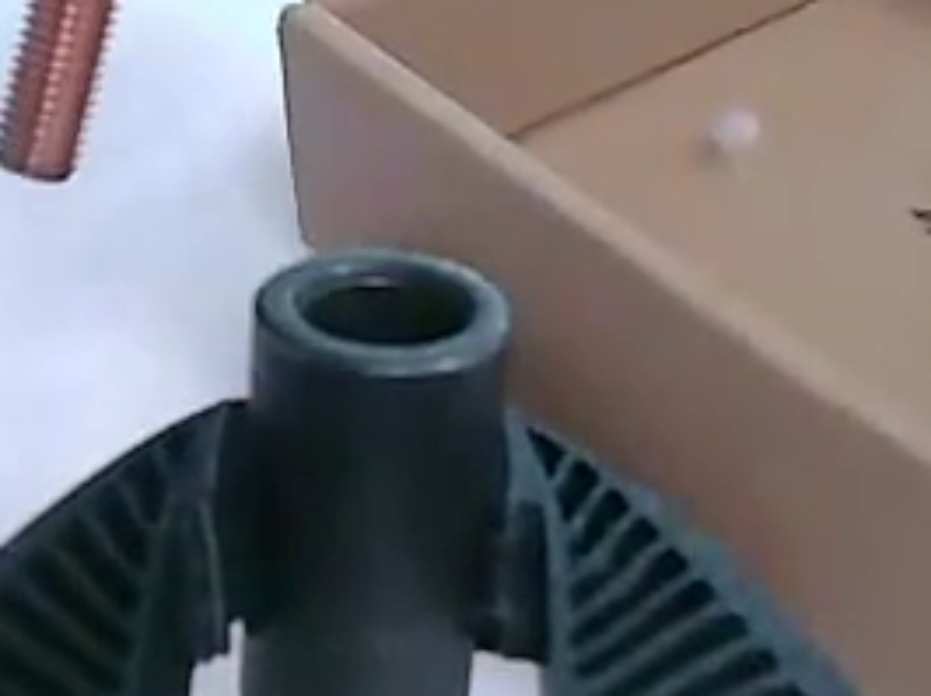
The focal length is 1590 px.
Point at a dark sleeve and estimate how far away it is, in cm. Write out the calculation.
Location: (379, 547)
Edges: (215, 510), (544, 510)
Apparent size = 544 - 215 = 329 px
True size: about 2.4 cm
Distance from the camera = focal length * true size / apparent size = 1590 * 2.4 / 329 = 11.6 cm
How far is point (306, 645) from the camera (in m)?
0.121
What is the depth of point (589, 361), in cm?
19.0
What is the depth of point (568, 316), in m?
0.190
